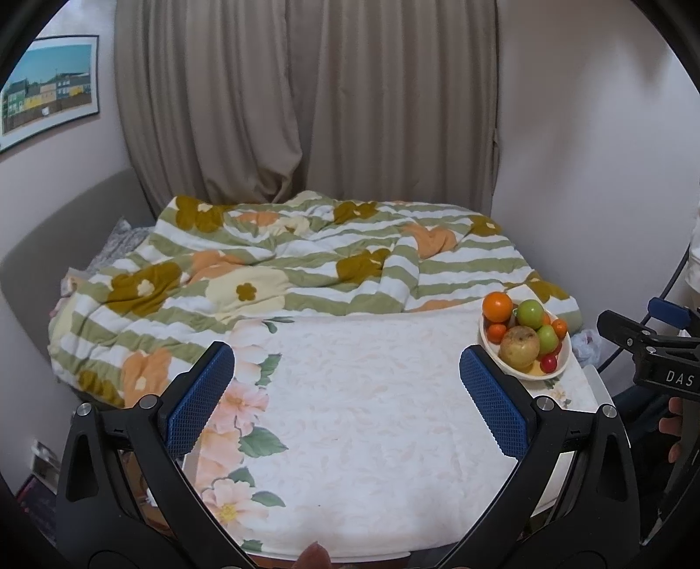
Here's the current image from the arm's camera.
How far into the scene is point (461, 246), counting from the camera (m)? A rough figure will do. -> I'd say 1.04 m.
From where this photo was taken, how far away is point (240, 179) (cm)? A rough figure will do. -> 131 cm, roughly.
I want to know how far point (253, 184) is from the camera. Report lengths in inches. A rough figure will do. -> Around 53 in.
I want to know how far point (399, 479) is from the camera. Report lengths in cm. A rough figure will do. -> About 26 cm.
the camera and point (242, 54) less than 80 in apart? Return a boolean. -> True
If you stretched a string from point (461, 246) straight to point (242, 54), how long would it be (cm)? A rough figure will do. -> About 137 cm, straight-line.
